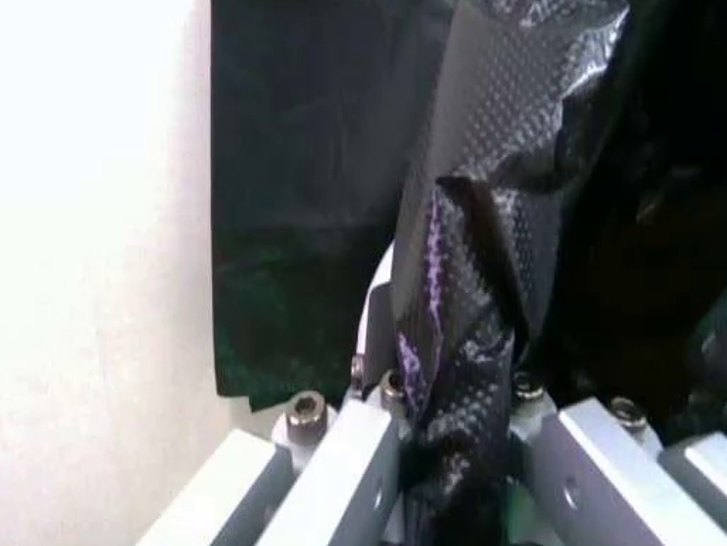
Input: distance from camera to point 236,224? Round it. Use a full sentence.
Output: In camera coordinates, point 236,224 has a depth of 33 cm.
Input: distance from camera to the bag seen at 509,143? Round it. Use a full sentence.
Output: In camera coordinates, the bag seen at 509,143 has a depth of 8 cm.
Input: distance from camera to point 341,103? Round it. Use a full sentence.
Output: In camera coordinates, point 341,103 has a depth of 32 cm.
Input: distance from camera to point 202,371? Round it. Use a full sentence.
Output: In camera coordinates, point 202,371 has a depth of 41 cm.
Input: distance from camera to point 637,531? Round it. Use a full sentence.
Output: In camera coordinates, point 637,531 has a depth of 6 cm.
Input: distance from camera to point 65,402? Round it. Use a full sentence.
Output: In camera coordinates, point 65,402 has a depth of 39 cm.
